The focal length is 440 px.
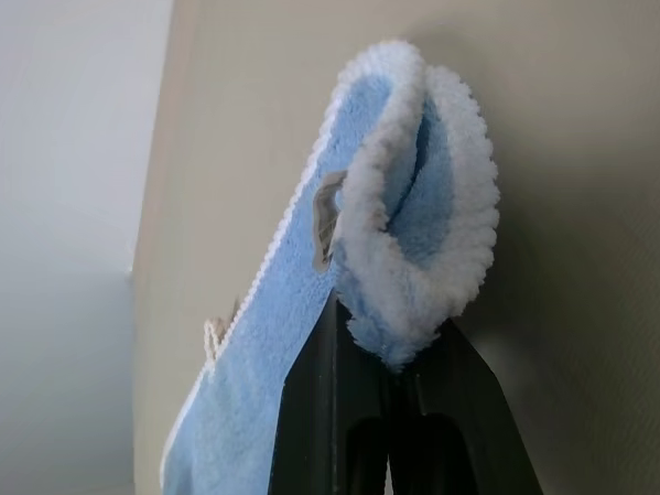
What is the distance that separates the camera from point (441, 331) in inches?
2.58

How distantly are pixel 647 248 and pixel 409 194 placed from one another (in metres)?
0.040

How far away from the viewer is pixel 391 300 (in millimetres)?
62

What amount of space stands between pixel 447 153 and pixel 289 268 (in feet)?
0.249

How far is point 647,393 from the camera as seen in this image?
0.226 feet

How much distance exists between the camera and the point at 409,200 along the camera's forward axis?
7.9 cm

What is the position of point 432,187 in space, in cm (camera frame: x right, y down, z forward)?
(1.8, -1.0, 7.6)

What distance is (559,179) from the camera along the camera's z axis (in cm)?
8.3

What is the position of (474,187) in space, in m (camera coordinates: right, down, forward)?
(0.024, -0.010, 0.073)

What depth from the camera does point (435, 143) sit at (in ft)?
0.258

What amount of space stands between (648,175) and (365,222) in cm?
4.8

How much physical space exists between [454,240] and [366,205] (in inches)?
0.61

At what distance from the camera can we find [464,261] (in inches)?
2.67

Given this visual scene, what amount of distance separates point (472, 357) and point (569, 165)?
0.044m

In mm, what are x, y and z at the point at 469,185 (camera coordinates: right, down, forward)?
(24, -10, 73)

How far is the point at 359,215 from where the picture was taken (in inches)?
2.64

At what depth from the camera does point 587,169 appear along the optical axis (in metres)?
0.079
